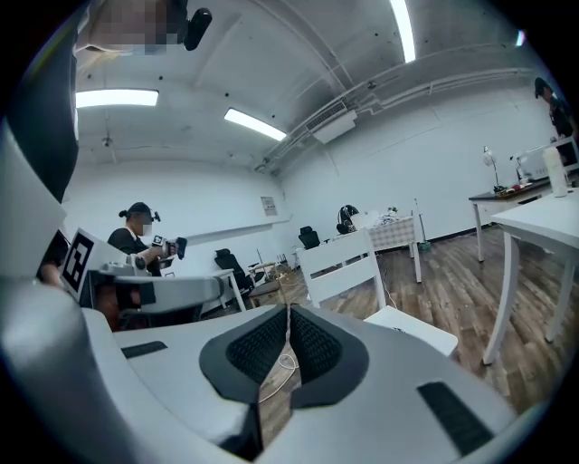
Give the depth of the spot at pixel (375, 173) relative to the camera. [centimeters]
Around 254.4 centimeters.
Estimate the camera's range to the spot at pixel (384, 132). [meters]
The depth is 2.185 meters.
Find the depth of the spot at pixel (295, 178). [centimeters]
Its depth is about 381.7 centimeters.
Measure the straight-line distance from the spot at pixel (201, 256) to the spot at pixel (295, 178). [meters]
That's roughly 3.158 meters.
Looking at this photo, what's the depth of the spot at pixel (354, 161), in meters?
Maybe 2.772 meters.
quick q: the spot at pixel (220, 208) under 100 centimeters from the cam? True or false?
false
